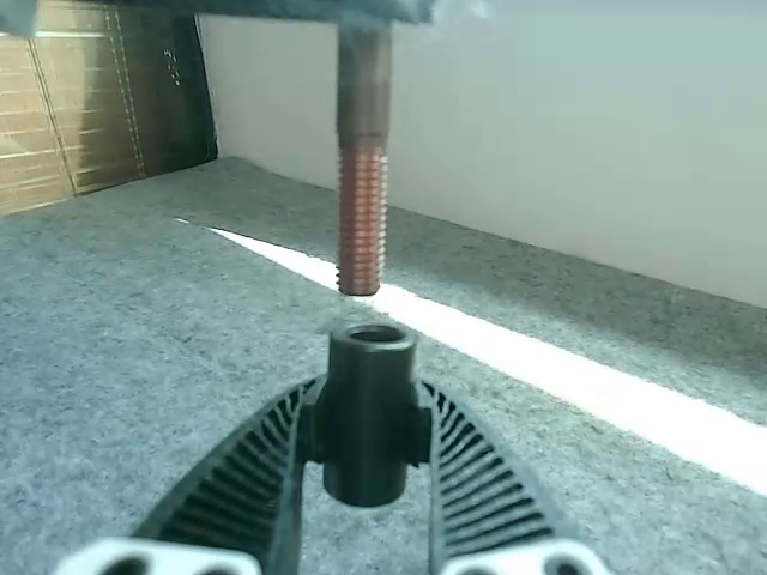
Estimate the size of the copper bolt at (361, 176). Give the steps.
Physical span ~ 4.5 cm
Edge pixels: (360, 295), (364, 28)
Span in pixels = sqrt((364 - 360)**2 + (295 - 28)**2) = 267 px
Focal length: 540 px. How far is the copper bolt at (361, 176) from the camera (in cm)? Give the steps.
Distance = focal length * physical span / span in pixels = 540 * 4.5 / 267 = 9.1 cm
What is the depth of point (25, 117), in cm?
60.0
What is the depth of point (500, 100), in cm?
48.1
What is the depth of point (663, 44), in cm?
38.9
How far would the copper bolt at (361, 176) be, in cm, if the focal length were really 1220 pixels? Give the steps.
Distance = focal length * physical span / span in pixels = 1220 * 4.5 / 267 = 20.6 cm
